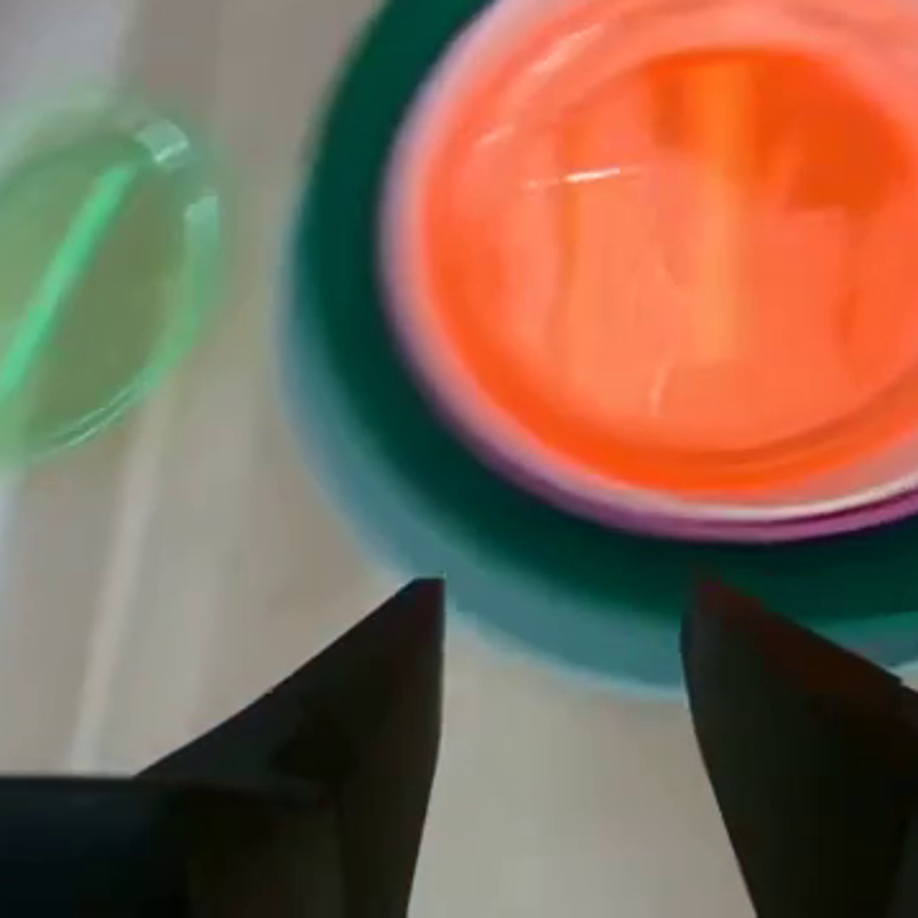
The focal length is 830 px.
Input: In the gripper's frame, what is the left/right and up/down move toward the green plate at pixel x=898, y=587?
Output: 77 millimeters right, 28 millimeters down
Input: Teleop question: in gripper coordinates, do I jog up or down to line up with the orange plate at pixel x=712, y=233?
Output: up
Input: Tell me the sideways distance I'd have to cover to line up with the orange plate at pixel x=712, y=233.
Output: 51 millimeters right
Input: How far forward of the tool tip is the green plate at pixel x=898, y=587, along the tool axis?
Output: 58 millimeters
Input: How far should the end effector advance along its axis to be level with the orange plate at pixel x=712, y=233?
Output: 134 millimeters
